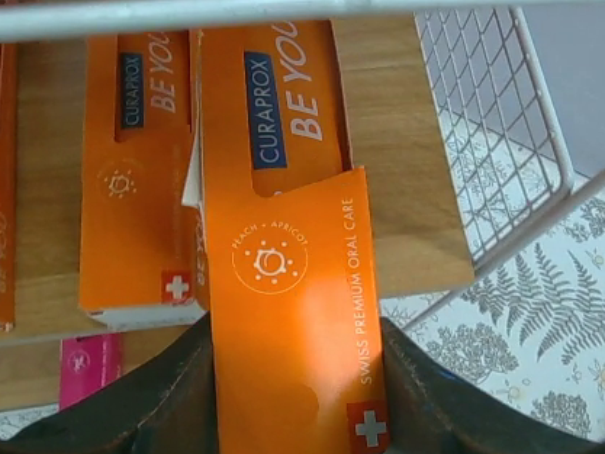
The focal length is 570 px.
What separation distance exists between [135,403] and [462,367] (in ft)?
1.344

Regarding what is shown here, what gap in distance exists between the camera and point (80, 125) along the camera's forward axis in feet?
0.734

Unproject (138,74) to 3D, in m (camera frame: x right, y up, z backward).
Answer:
(-0.058, 0.054, -0.204)

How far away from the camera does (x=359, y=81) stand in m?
0.239

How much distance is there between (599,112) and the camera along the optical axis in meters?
0.460

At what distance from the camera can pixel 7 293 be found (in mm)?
198

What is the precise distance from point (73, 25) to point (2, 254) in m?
0.157

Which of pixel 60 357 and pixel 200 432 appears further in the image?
pixel 60 357

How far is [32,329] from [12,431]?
0.277 m

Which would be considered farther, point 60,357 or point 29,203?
point 60,357

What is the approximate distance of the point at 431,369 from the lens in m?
0.101

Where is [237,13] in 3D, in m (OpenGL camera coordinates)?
(-0.008, 0.025, -0.068)

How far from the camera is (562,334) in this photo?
1.537ft

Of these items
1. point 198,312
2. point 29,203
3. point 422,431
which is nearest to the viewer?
point 422,431

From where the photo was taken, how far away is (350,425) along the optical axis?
0.113 metres

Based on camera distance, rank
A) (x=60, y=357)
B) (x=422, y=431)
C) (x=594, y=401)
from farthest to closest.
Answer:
(x=594, y=401) → (x=60, y=357) → (x=422, y=431)

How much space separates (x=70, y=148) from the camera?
0.725 feet

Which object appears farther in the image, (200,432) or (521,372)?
(521,372)

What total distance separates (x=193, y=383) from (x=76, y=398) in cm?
33.1

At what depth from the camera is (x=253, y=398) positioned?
0.375ft

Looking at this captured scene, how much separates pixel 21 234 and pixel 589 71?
408 mm

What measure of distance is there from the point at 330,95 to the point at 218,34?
0.031 meters

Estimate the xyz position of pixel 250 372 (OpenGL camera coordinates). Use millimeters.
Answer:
(-11, -30, -115)
